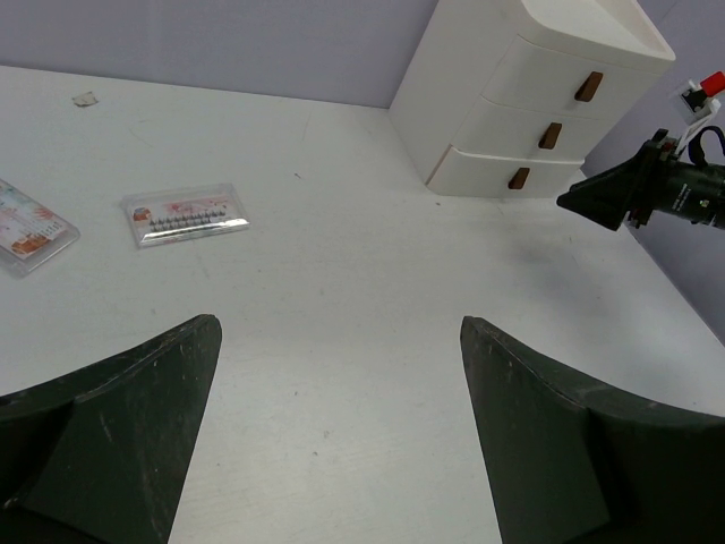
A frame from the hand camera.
(1) Is it pixel (435, 504) or pixel (702, 433) that's closer to the camera?
Solution: pixel (702, 433)
(2) From where this photo was taken, how far away is pixel (370, 383) in mm? Digits only.
Solution: 436
(3) Estimate how far from the lens pixel (659, 40) is. Give it in mm. Digits only.
Solution: 592
(4) Report the depth value at pixel (406, 101). Give it in mm. Digits only.
Solution: 681
(5) How far is pixel (646, 173) from me, looking through this camera in mm? Digits only.
Solution: 470
(6) I'd like to know the distance between pixel (406, 101) and pixel (702, 433). Give it in mm. Digits only.
Solution: 698
(7) Distance from pixel (646, 173) to pixel (435, 504) in mm? Digits only.
Solution: 401
